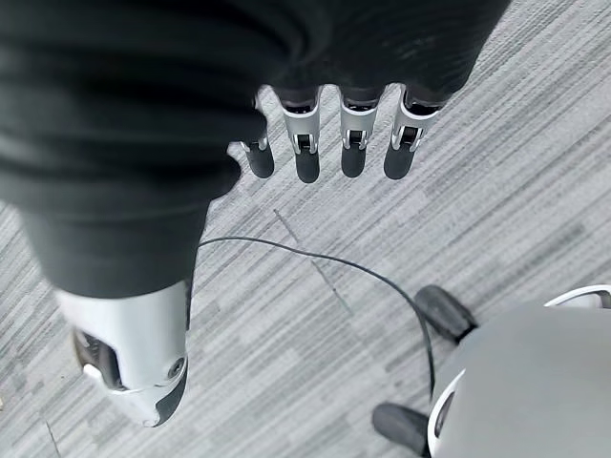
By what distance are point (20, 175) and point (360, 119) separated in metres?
0.129

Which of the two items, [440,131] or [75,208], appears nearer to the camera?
[75,208]

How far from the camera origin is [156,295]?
7.2 centimetres

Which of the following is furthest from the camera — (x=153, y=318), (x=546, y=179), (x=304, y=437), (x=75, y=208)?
(x=304, y=437)

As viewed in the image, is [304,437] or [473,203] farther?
[304,437]

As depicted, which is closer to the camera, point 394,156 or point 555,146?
point 394,156

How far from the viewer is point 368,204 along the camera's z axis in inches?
24.76

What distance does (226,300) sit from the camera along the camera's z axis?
0.719 m

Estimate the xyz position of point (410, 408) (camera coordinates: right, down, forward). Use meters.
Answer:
(0.228, 0.310, 0.567)

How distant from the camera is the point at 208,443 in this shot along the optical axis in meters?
0.696

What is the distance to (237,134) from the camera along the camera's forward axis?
0.217 feet

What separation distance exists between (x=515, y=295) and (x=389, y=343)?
0.233m

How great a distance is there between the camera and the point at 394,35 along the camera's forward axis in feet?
0.211

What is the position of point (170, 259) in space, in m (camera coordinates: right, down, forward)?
(-0.027, 0.003, 0.068)

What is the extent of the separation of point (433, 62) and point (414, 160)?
1.917 feet

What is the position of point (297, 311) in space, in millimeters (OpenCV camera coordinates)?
(17, 148, 659)

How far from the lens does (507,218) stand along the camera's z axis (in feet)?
1.783

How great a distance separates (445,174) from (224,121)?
621 mm

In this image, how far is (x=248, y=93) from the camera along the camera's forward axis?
0.063 m

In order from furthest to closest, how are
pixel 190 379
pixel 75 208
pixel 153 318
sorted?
pixel 190 379, pixel 153 318, pixel 75 208

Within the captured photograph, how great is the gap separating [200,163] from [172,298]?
36mm

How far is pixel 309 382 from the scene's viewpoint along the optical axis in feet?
2.081
